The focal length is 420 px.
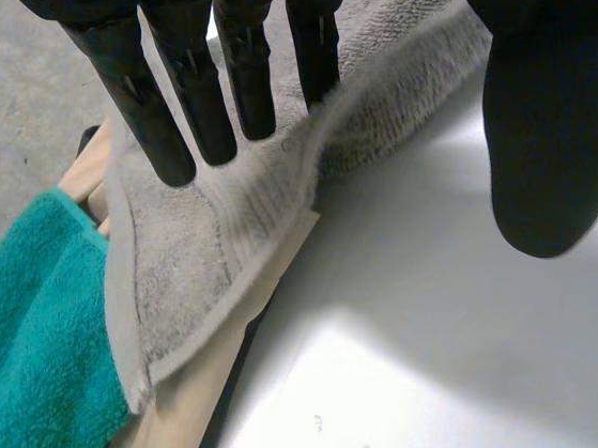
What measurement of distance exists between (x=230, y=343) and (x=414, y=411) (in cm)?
8.1

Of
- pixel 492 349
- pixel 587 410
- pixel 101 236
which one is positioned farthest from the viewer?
pixel 101 236

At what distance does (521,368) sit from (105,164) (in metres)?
0.310

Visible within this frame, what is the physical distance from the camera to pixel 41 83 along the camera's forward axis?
57.2cm

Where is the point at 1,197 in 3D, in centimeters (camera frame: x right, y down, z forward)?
(-39.3, -3.5, 56.6)

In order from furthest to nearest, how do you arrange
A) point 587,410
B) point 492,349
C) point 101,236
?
point 101,236, point 492,349, point 587,410

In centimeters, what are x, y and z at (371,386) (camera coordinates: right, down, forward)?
(2.7, 6.1, 15.5)

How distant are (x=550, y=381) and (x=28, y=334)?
0.250 m

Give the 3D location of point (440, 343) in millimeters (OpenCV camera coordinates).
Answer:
(51, 44, 150)

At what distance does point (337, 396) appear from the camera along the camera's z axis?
16.1 centimetres

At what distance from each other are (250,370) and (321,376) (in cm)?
3.7

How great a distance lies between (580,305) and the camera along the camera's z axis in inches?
5.28

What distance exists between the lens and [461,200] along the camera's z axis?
0.172 meters

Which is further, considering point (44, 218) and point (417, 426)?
point (44, 218)

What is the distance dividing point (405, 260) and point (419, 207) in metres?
0.025

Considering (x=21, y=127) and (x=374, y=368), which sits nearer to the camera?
(x=374, y=368)

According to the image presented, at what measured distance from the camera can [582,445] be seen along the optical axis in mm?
118

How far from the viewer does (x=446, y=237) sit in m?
0.167

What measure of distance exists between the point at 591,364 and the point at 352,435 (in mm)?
83

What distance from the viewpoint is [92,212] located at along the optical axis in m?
0.311

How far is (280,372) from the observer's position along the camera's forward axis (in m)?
0.183

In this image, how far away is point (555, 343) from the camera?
133 mm

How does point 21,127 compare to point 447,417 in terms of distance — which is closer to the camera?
point 447,417
